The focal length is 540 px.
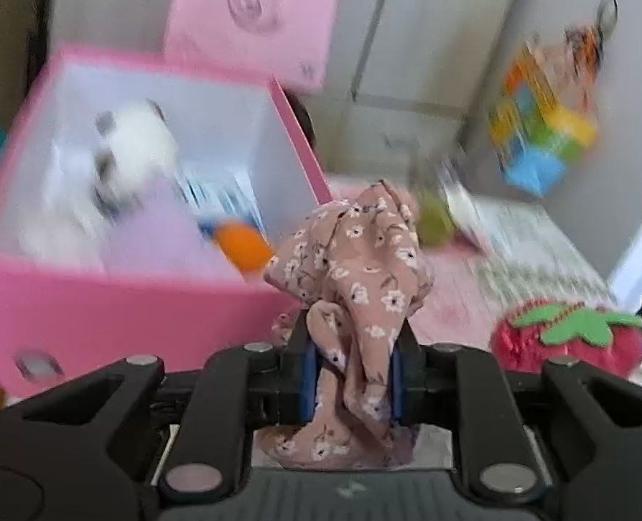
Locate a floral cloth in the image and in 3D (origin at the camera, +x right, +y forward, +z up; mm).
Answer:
(352, 273), at (8, 136, -3)

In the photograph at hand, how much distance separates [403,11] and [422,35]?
0.275 feet

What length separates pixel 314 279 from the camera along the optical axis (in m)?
0.145

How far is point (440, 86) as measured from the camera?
4.210 ft

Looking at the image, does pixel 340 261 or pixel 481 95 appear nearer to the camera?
pixel 340 261

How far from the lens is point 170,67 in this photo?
1.461 feet

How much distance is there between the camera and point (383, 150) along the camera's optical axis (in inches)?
53.79

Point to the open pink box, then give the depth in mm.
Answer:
(112, 316), 241 mm

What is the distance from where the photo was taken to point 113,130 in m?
0.378

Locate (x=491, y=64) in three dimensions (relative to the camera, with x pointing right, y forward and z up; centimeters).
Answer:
(44.1, 127.1, 50.2)

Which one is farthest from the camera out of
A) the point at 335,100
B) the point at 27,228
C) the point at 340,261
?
the point at 335,100

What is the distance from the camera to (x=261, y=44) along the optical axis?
94.5 cm

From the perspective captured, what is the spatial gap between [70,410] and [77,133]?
1.458 ft

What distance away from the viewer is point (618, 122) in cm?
88.0

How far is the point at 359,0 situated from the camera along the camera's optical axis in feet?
3.522

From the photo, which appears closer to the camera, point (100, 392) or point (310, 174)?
point (100, 392)

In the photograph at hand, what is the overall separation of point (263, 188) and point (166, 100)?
121 mm

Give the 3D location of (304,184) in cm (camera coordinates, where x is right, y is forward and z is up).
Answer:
(-1.2, 37.9, 5.4)

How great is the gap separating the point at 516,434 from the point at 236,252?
1.072 ft
